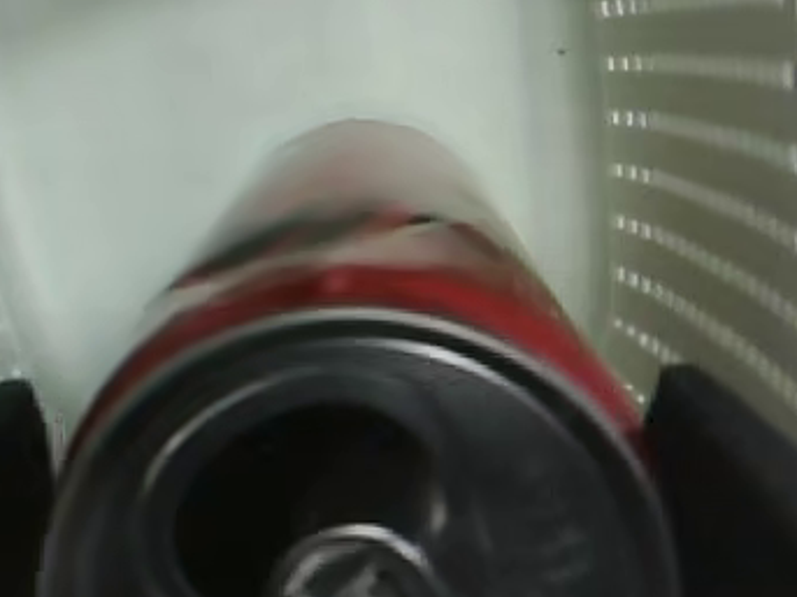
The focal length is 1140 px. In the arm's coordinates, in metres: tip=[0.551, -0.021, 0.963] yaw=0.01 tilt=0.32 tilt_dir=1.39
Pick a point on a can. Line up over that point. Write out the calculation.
Can: at (358, 581)
Going straight down, the gripper lands at: (349, 471)
Offset right in the image ≈ -0.001 m
Offset up in the image ≈ 0.000 m
Image right, in the arm's axes = (cos(yaw), sin(yaw)) = (cos(0.01), sin(0.01)) = (1.000, 0.010)
Image up, in the arm's axes = (-sin(yaw), cos(yaw)) = (-0.010, 1.000)
Move = offset right · image right + offset up · image up = -0.001 · (1.000, 0.010) + 0.000 · (-0.010, 1.000) = (-0.001, 0.000) m
Goal = tip + move = (0.551, -0.021) + (-0.001, 0.000) = (0.550, -0.021) m
Length of the move = √((-0.001)² + 0.000²) = 0.001 m
Lined up before the move (within 0.02 m)? 0.001 < 0.02, so yes
